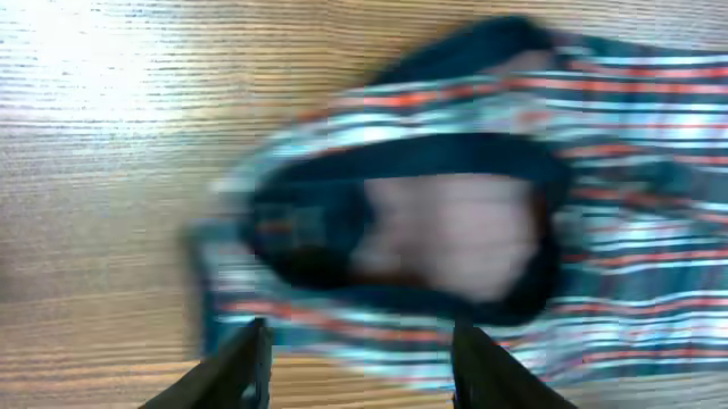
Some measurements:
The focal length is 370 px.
Measured from the camera, the spot at x=478, y=341 is 7.8 centimetres away.
From the viewpoint of this photo, the spot at x=60, y=227 is 18.3 centimetres away.
The camera is separated from the spot at x=527, y=18 by 18.5 centimetres.
